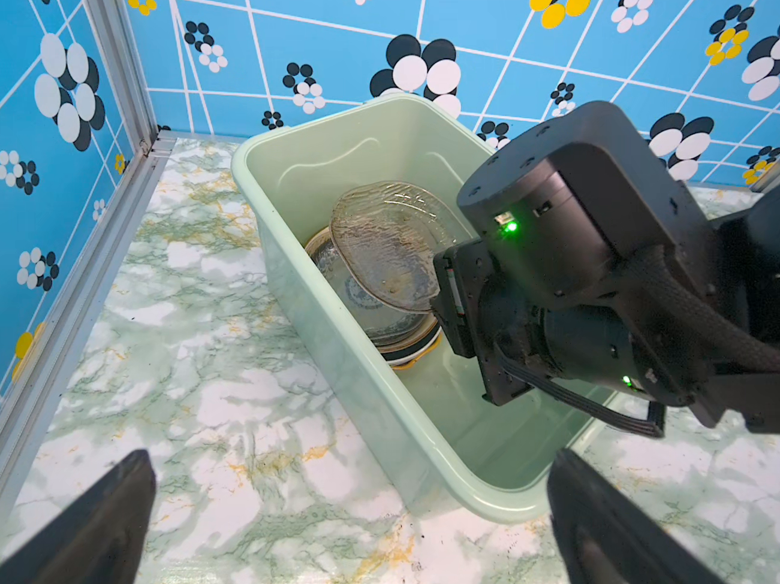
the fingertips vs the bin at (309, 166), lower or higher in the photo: Lower.
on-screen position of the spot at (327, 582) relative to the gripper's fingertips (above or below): Below.
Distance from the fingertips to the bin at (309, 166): 0.388 meters.
